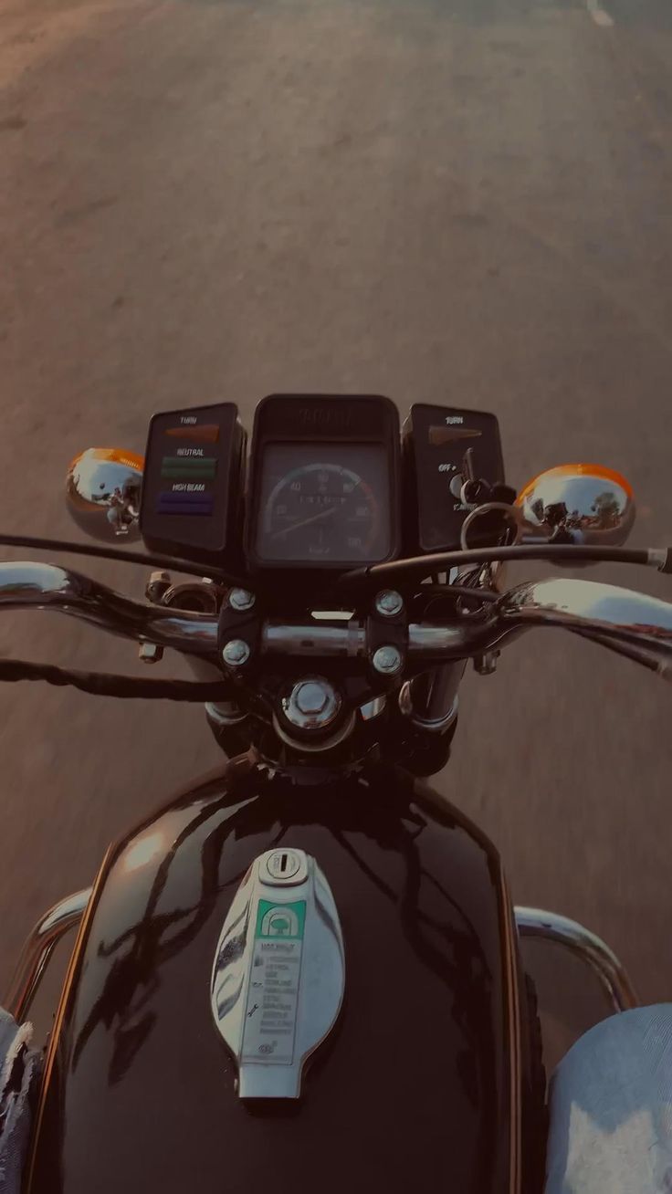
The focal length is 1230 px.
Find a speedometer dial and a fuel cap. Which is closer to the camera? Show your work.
Speedometer dial: pixel (323, 507), depth ≈ 74.1 cm
Fuel cap: pixel (277, 972), depth ≈ 64.2 cm
Comparison: 64.2 < 74.1
Answer: fuel cap
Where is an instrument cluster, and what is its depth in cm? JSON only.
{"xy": [311, 480], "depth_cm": 74.8}
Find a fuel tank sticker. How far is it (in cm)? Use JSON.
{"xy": [274, 983], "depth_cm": 63.9}
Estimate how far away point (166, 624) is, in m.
0.72
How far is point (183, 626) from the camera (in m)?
0.72
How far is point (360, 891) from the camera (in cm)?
70.8
